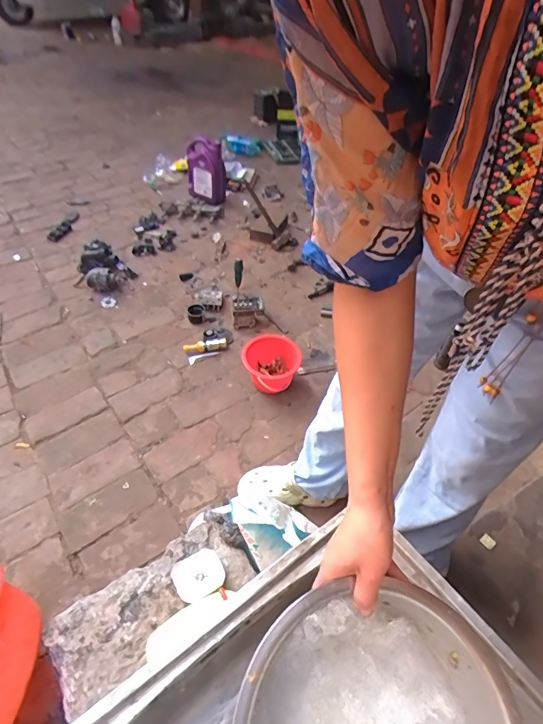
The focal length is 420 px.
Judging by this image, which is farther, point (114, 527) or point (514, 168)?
point (114, 527)

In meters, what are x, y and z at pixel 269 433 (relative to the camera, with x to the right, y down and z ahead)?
(-0.007, 0.215, 1.260)

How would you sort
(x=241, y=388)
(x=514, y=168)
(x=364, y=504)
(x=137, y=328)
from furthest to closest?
(x=137, y=328), (x=241, y=388), (x=364, y=504), (x=514, y=168)

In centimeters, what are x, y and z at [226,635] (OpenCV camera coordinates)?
(-5.6, 33.8, 51.6)

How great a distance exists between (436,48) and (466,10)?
0.02m

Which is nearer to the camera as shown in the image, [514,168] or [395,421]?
[514,168]

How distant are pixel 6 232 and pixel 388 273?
82.78 inches

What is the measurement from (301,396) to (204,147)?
141.6cm

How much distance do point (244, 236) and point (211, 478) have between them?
125.9cm

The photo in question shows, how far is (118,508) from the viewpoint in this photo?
42.89 inches

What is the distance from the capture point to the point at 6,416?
125.4cm

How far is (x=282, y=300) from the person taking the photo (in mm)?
1688

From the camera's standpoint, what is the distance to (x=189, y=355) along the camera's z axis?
142.3 cm

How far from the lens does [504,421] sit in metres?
0.60

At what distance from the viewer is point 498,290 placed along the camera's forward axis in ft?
0.91

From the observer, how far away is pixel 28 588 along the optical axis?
3.154 ft

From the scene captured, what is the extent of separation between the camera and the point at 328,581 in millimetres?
411

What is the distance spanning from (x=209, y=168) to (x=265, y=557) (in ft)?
6.18

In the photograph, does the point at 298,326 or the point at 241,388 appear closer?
the point at 241,388

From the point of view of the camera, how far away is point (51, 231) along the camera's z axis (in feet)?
6.36

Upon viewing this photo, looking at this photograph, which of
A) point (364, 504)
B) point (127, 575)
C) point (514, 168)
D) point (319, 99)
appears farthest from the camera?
point (127, 575)

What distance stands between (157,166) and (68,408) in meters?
1.65

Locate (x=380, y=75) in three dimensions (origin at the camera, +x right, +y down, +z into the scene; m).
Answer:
(0.061, -0.159, 0.232)
